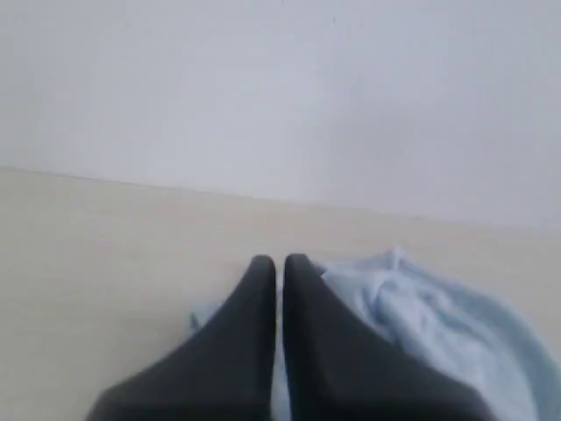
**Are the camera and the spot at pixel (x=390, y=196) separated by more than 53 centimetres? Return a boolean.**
True

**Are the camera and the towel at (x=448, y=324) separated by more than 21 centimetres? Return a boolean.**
True

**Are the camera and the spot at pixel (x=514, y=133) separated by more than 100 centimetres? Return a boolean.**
False

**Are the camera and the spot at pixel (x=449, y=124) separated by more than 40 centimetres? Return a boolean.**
True

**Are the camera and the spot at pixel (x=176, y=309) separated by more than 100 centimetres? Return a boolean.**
False

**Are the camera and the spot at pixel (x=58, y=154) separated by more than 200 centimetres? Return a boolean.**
False

